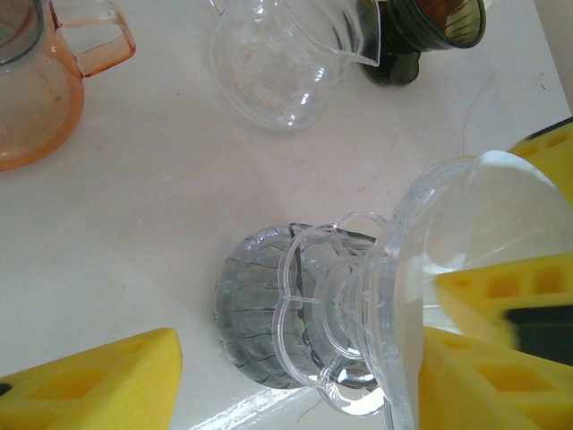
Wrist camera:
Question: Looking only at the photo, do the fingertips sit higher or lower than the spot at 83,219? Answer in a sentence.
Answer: The fingertips are lower in the photo.

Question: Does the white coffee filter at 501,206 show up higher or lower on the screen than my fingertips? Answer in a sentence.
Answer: The white coffee filter at 501,206 is higher in the frame.

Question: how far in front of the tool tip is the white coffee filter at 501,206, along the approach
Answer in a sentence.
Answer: The forward offset of the white coffee filter at 501,206 from the gripper's fingertips along the gripper's pointing direction is 4.6 centimeters.

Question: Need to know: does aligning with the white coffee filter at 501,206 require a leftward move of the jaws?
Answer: no

